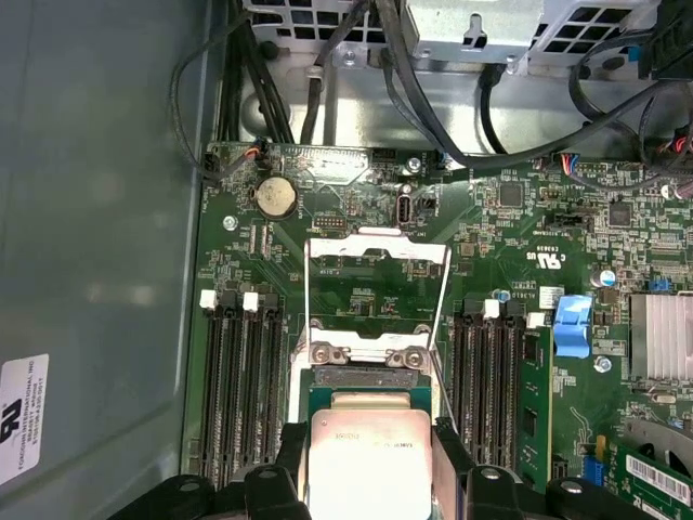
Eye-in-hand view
What is the real-world size of the blue clip near (571, 322) at its longest?
0.030 metres.
Any idea how wide the blue clip near (571, 322) is?
0.017 metres.
Between the motherboard and the blue clip near (571, 322), which is further from where the shot was taken?
The blue clip.
